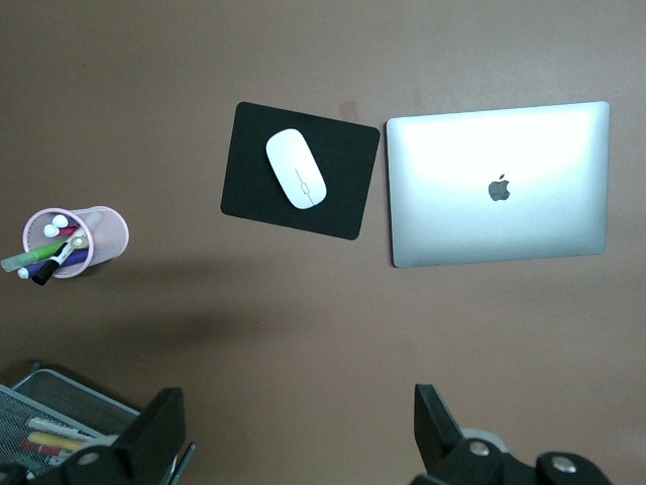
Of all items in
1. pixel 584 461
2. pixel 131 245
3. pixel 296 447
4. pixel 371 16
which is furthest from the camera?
pixel 296 447

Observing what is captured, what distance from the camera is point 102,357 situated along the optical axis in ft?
2.011

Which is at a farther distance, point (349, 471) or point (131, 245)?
point (349, 471)

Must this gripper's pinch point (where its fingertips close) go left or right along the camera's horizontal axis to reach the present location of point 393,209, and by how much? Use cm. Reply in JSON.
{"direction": "right", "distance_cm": 10.5}

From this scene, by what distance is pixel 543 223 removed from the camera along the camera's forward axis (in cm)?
55.1

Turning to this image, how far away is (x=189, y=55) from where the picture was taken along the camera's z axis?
537 millimetres

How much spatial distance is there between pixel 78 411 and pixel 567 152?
811 millimetres

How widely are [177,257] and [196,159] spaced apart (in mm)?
148

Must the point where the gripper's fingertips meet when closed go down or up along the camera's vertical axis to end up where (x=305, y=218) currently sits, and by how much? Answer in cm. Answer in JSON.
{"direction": "up", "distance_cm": 10.3}

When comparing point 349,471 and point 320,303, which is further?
point 349,471

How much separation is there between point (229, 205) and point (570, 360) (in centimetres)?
56.2

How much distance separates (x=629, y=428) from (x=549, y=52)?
576 millimetres

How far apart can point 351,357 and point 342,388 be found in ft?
0.177

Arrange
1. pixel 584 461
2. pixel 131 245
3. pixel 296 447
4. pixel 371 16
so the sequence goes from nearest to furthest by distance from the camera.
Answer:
pixel 584 461 → pixel 371 16 → pixel 131 245 → pixel 296 447

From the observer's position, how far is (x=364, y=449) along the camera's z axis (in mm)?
623

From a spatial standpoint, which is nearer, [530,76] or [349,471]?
[530,76]

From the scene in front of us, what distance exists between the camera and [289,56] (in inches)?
20.99

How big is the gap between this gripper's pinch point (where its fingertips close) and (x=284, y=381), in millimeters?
472

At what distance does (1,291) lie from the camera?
60.1cm

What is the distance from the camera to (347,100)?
0.540 metres

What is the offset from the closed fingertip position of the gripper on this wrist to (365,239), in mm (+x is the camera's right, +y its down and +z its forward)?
(68, -72, 406)

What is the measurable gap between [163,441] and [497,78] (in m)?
0.573

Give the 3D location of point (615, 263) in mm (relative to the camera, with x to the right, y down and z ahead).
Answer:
(420, 24, 563)

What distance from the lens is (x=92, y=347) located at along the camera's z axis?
0.611 meters

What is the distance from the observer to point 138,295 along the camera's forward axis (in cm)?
59.5

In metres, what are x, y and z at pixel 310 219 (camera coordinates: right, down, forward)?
(-0.023, -0.039, 0.567)

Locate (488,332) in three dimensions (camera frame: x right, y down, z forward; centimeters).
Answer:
(24.4, 12.9, 58.6)
